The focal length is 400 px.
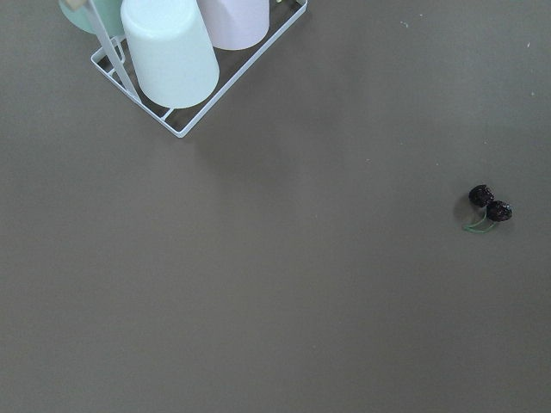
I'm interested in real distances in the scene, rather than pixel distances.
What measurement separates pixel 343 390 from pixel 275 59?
0.38m

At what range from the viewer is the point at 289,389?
40.7cm

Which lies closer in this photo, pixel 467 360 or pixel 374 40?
pixel 467 360

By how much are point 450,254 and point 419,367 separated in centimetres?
12.8

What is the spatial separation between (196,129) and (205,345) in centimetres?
23.3

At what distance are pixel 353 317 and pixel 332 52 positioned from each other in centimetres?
31.2

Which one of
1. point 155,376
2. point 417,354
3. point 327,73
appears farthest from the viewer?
point 327,73

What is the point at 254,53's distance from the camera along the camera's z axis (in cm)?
47.3

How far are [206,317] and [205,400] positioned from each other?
0.264 feet

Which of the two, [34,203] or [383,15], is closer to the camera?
[34,203]

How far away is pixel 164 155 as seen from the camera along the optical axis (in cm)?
44.1

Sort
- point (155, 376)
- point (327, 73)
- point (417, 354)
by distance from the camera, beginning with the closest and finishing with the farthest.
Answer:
point (155, 376) < point (417, 354) < point (327, 73)

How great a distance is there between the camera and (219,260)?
0.42m

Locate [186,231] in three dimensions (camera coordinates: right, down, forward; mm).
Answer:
(-96, 25, 427)

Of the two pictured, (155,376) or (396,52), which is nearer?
(155,376)

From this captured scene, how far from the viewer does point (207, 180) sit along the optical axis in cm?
44.0

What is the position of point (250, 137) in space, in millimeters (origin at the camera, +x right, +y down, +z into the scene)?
(-28, -81, 455)

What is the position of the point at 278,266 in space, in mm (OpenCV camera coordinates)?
(3, 62, 430)

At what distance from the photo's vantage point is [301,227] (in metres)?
0.44

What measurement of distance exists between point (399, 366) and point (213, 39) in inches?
14.85

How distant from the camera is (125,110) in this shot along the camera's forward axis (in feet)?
1.46

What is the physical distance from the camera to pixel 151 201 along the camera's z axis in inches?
16.93

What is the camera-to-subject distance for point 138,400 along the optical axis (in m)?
0.39
